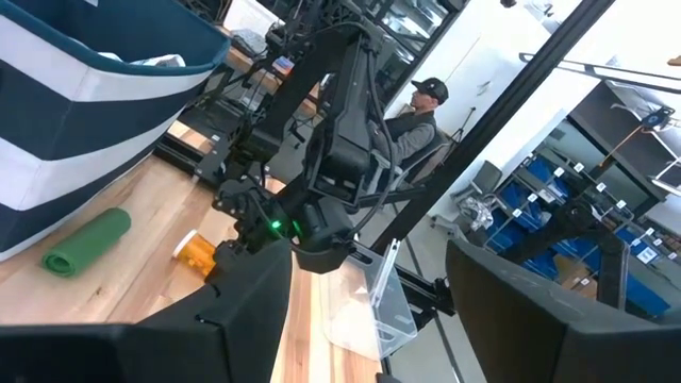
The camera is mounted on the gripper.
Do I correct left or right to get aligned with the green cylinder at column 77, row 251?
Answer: left
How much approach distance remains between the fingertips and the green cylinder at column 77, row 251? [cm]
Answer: 23
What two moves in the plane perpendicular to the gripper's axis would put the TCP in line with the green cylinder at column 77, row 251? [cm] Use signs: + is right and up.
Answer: [-30, -13]
